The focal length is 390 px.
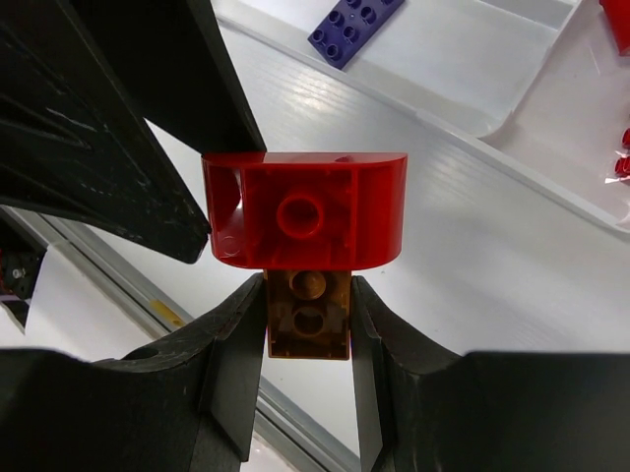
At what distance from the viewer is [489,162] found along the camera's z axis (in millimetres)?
243

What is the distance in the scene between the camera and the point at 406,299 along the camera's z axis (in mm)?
274

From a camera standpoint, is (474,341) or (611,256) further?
(474,341)

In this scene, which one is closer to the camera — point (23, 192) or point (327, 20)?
point (23, 192)

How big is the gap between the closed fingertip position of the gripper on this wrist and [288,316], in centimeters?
1.7

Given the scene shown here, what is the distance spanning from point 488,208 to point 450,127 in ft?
0.200

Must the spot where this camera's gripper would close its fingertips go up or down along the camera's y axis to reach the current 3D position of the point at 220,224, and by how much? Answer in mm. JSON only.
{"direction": "up", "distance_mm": 22}

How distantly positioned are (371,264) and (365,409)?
0.041 meters

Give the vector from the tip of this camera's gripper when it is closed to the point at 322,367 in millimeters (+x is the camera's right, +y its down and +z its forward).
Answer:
(5, 87, 156)

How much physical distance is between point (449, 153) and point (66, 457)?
253 millimetres

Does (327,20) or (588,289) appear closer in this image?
(588,289)

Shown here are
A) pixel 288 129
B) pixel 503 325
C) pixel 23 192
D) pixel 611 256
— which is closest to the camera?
pixel 23 192

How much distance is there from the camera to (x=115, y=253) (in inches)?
15.31

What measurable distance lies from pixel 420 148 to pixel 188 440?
0.234 metres

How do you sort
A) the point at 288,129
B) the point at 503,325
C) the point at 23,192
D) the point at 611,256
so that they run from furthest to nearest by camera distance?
the point at 288,129
the point at 503,325
the point at 611,256
the point at 23,192

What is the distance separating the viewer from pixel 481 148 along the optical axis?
210mm

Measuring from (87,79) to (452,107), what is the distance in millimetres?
223

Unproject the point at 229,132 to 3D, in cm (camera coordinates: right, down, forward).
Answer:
(-2.9, -3.2, 12.1)

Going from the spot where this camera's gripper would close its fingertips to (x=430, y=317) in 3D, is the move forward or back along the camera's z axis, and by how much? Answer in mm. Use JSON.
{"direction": "forward", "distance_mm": 119}

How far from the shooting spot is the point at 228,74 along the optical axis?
0.112 metres

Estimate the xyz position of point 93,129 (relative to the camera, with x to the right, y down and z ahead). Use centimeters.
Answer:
(-4.7, -2.1, 7.8)

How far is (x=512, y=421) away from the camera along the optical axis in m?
0.030

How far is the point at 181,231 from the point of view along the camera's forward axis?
0.311ft

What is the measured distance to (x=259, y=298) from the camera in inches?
4.88

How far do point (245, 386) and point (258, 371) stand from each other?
19 millimetres

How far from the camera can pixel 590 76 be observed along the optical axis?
21.8cm

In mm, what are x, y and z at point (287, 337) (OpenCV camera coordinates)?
(-13, 38, 140)
